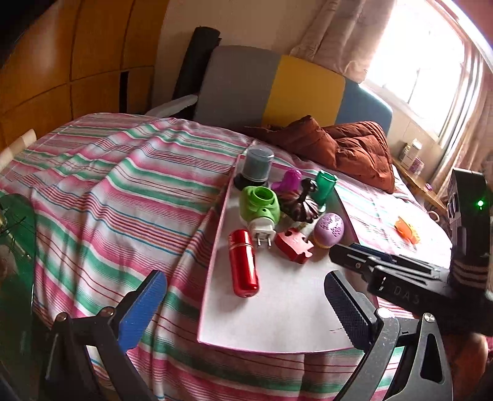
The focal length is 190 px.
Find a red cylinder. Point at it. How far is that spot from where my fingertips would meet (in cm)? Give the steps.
Where the fingertips would meet: pixel (244, 265), depth ≈ 13.1 cm
Red cylinder: pixel (242, 252), depth ≈ 18.5 cm
Forward = object depth − fingertip depth = 18.5 − 13.1 = 5.4 cm
Right of the fingertips ≈ -0.2 cm
Down from the fingertips ≈ 0.2 cm
Straight-line distance = √(forward² + right² + down²) = √(5.4² + (-0.2)² + 0.2²) = 5.4 cm
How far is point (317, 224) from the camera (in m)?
0.248
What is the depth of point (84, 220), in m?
0.181
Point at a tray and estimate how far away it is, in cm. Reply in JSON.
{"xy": [290, 316], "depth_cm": 16.9}
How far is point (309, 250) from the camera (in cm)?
23.9
